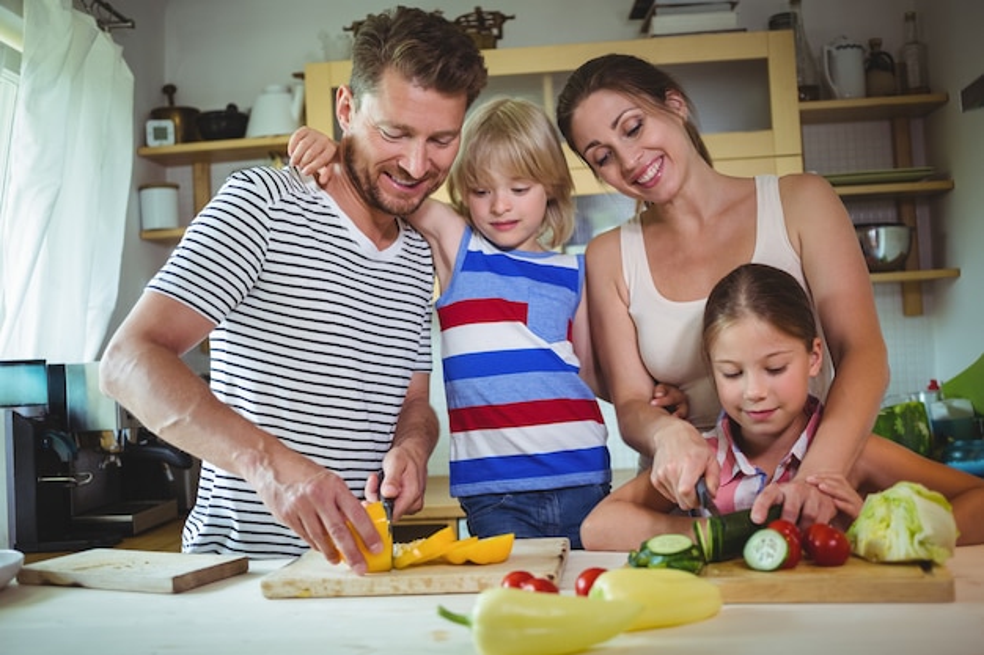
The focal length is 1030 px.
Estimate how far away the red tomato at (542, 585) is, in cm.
100.3
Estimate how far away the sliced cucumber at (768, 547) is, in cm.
112.4
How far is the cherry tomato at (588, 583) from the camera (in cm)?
104.0
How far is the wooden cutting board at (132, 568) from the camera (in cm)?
129.9
